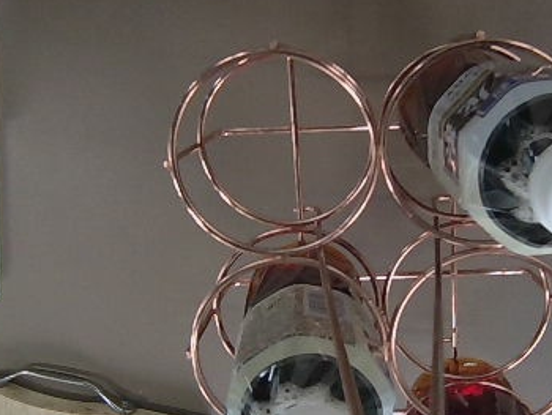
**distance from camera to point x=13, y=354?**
576 millimeters

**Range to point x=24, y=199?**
534 millimeters

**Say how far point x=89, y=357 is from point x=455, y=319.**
273 millimeters

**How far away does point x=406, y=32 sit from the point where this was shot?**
444 millimeters

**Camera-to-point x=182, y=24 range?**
473 millimeters

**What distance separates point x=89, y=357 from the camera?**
562 millimeters

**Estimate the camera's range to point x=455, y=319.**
483 millimeters

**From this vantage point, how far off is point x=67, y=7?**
487 millimeters

